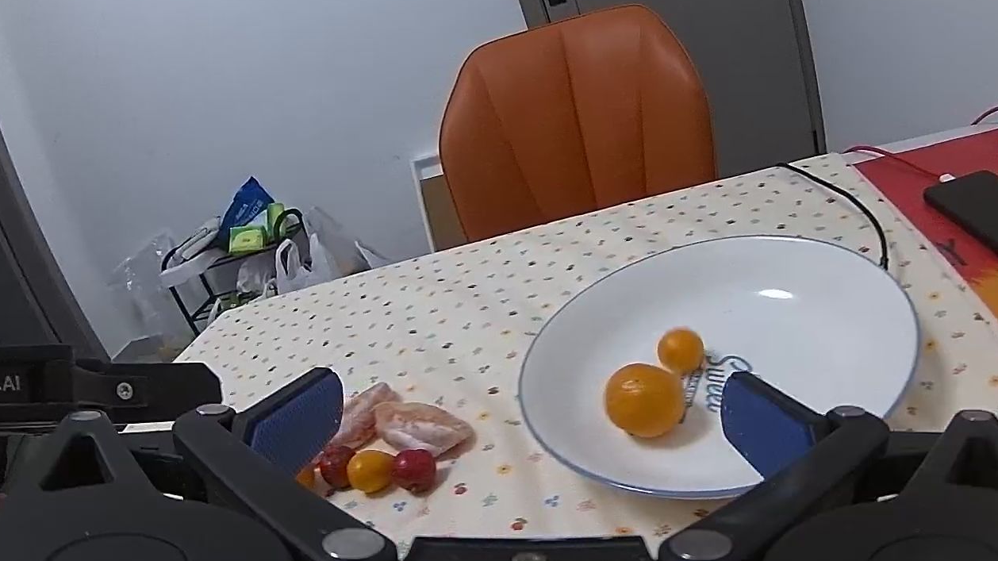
Q: Turning the picture a quarter turn clockwise, is the small orange fruit located at (642, 394) then above or below the red fruit located at (413, 466)?
A: Below
Q: If the hand sits mid-frame, which side of it, left or right, has more room to spare because of the white plate located at (810, 316)?
A: Left
Q: If a spotlight sweeping sideways lit the red fruit located at (413, 466) first and then the small orange fruit located at (642, 394), which way was it moving, right or left?
A: Right
